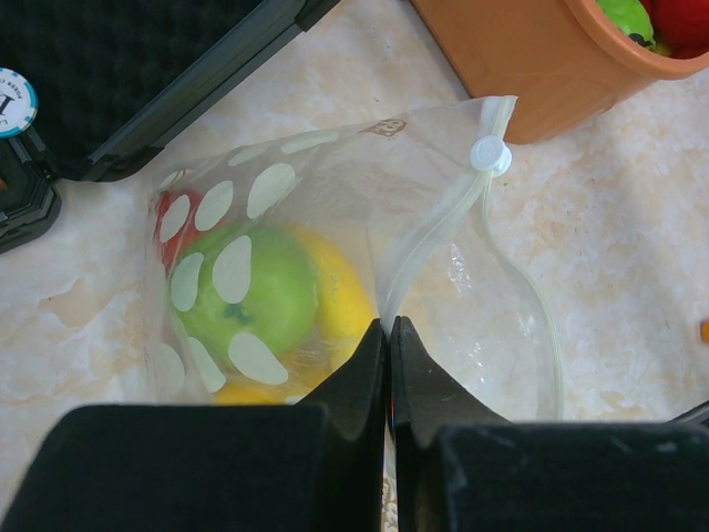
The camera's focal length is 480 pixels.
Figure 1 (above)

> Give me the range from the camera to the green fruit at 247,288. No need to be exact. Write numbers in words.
two hundred forty-five millimetres
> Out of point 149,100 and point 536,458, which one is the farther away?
point 149,100
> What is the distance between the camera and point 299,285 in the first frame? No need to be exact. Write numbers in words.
two hundred thirty-two millimetres
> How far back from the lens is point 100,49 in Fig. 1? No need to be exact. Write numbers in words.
two hundred ninety-three millimetres
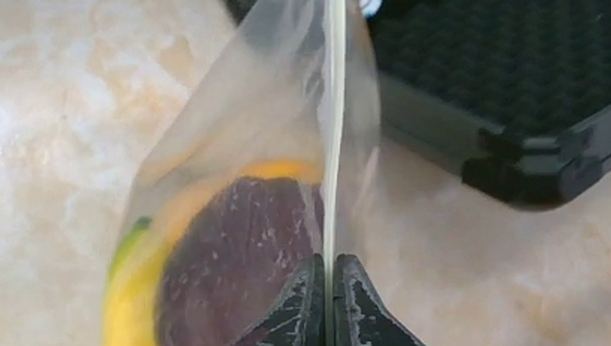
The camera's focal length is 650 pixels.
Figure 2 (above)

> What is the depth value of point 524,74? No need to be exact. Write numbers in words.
three hundred eighty-five millimetres
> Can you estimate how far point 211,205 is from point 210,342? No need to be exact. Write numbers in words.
fifty millimetres
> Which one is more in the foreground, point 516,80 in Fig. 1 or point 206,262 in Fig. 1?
point 206,262 in Fig. 1
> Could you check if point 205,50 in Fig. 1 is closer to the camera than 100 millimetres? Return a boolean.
false
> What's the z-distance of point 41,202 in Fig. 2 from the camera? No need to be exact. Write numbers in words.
three hundred ninety-six millimetres
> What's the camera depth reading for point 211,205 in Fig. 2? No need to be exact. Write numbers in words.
two hundred thirty-four millimetres
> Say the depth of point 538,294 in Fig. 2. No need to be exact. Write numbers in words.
four hundred sixty-two millimetres
